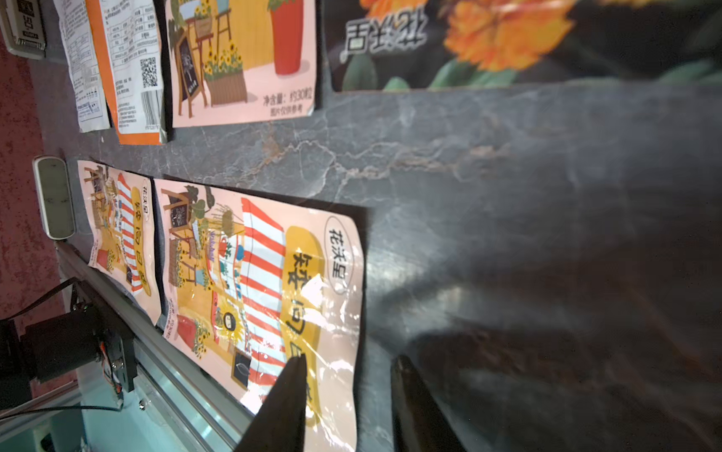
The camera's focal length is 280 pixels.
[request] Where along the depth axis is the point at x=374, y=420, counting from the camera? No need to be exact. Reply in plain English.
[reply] Roughly 5 in.
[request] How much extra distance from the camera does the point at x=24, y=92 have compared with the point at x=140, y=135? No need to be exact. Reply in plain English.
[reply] Something like 10 in.
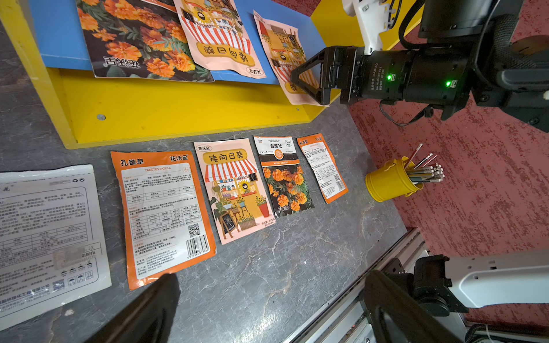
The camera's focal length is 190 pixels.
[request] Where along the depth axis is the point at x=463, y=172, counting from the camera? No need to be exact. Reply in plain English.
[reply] Roughly 23 in.
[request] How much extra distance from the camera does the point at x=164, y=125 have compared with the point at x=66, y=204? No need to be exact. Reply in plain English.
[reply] Something like 4 in.
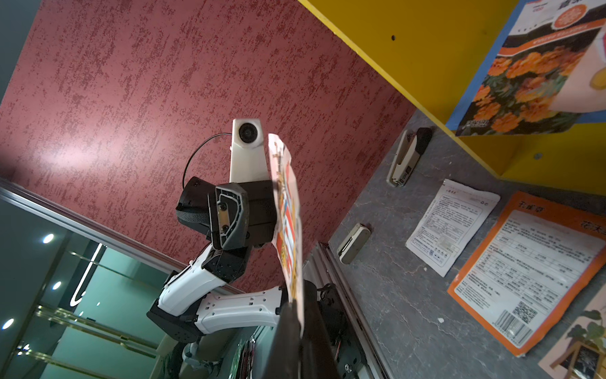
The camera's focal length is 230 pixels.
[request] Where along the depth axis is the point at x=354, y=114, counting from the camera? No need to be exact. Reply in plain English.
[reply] Roughly 28 in.
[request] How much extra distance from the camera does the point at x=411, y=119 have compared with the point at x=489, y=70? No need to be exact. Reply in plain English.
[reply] Something like 15 in.
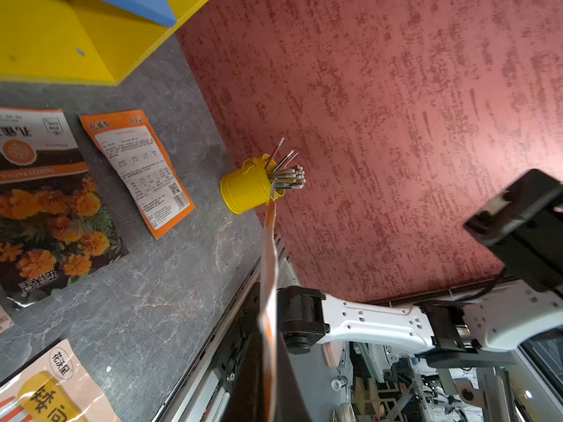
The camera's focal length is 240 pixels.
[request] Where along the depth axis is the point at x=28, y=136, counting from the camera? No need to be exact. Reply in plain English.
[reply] Roughly 9 in.
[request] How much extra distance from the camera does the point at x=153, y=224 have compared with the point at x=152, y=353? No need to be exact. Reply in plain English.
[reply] Something like 2 in.
